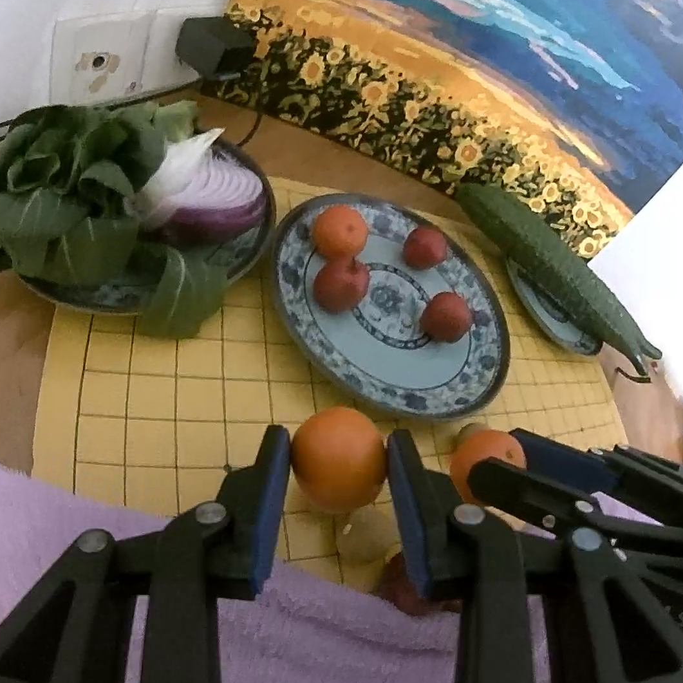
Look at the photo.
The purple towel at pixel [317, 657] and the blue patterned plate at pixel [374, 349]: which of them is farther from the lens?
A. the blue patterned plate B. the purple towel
A. the blue patterned plate

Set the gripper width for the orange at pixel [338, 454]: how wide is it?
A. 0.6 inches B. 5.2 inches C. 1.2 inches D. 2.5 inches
C. 1.2 inches

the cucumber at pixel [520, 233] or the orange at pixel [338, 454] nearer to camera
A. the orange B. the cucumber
A. the orange

